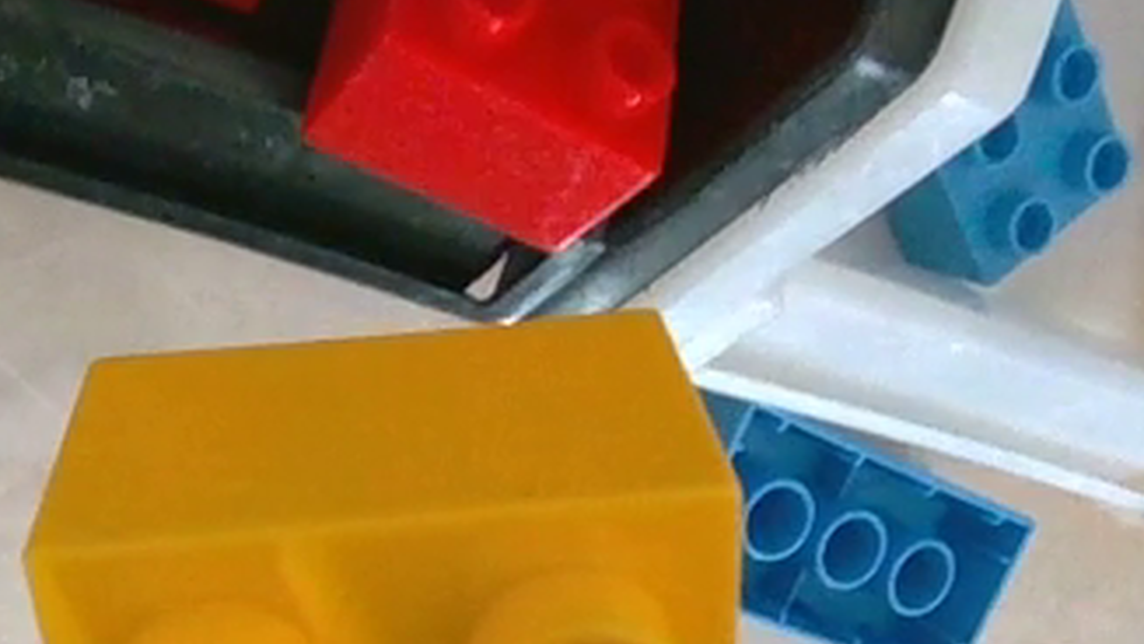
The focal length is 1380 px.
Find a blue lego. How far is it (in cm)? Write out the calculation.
Position in the image: (1002, 201)
Opposite edges: (941, 272), (1101, 83)
Span in pixels = √((1101 - 941)² + (272 - 83)²) = 248 px
True span ≈ 3.7 cm
Depth = focal length × true span / span in pixels = 1380 × 3.7 / 248 = 20.6 cm
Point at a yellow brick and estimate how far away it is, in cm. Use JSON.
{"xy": [390, 603], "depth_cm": 6.5}
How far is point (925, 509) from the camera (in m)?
0.221
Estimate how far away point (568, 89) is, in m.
0.131
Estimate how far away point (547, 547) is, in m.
0.064
